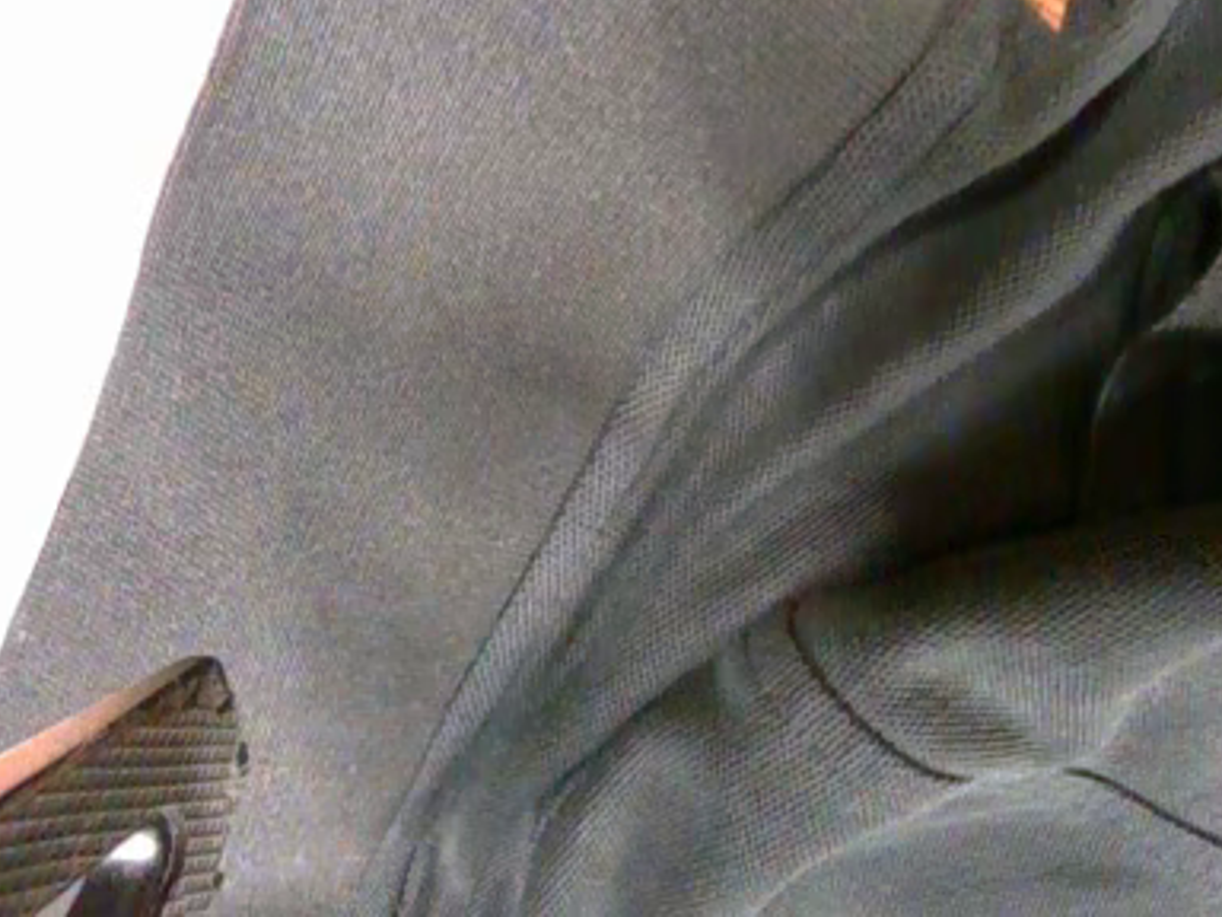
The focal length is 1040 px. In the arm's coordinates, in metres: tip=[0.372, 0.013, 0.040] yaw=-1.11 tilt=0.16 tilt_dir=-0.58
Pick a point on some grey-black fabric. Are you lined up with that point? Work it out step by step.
Grey-black fabric: pixel (937, 472)
Going straight down, the gripper lands at: (689, 452)
Error right in the image: about 0.035 m
Error up in the image: about -0.005 m
Image right, in the arm's axes = (cos(yaw), sin(yaw)) = (cos(-1.11), sin(-1.11)) = (0.445, -0.896)
Image up, in the arm's axes = (-sin(yaw), cos(yaw)) = (0.896, 0.445)
Move = error right * image right + error up * image up = 0.035 * (0.445, -0.896) + (-0.005) * (0.896, 0.445) = (0.011, -0.034) m
New position = tip + move = (0.372, 0.013) + (0.011, -0.034) = (0.383, -0.021) m
Length of the move = sqrt(0.011^2 + (-0.034)^2) = 0.036 m
Lined up (within 0.02 m)? 0.036 >= 0.02, so no
